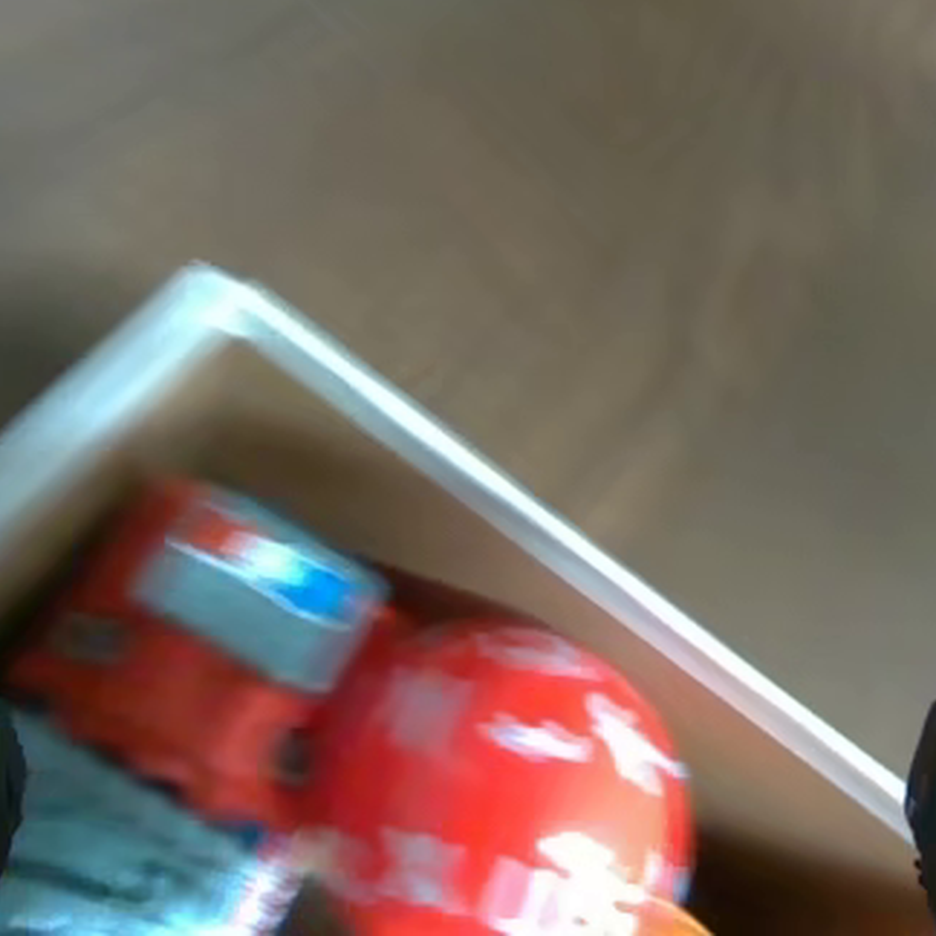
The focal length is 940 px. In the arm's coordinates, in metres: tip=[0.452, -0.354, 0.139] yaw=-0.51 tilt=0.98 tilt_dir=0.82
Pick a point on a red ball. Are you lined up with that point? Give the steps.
Red ball: pixel (504, 816)
Where the gripper would land if it went straight down: (302, 808)
Error right in the picture ≈ 0.028 m
Error up in the picture ≈ -0.001 m
Picture right, in the arm's axes = (cos(yaw), sin(yaw)) = (cos(-0.51), sin(-0.51)) = (0.873, -0.488)
Picture up, in the arm's axes = (-sin(yaw), cos(yaw)) = (0.488, 0.873)
Move = error right · picture right + error up · picture up = 0.028 · (0.873, -0.488) + (-0.001) · (0.488, 0.873) = (0.024, -0.015) m
Goal = tip + move = (0.452, -0.354) + (0.024, -0.015) = (0.476, -0.369) m
Distance to move = √(0.024² + (-0.015)²) = 0.028 m
Lined up (within 0.02 m)? 0.028 ≥ 0.02, so no
